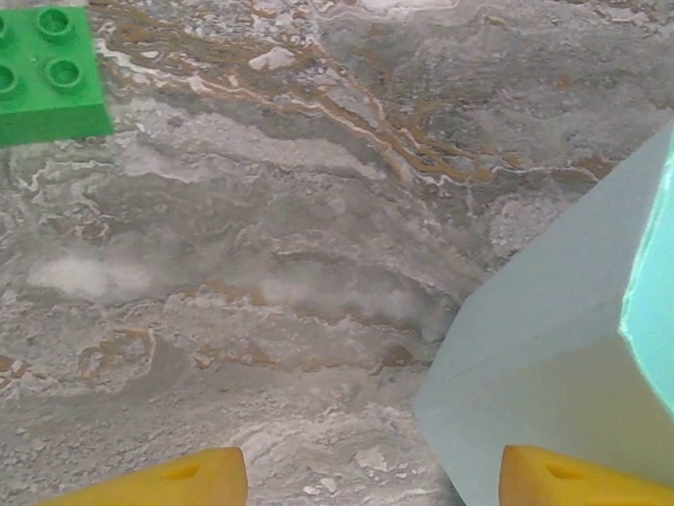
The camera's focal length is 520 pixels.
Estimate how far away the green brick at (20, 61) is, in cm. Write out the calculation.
Real size ≈ 3.7 cm
Edges: (17, 10), (26, 143)
Size in pixels = √((26 - 17)² + (143 - 10)²) = 133 px
Distance = focal length · real size / size in pixels = 520 · 3.7 / 133 = 14.5 cm
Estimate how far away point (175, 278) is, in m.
0.161
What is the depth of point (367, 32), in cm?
19.8
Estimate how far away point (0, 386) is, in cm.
14.3
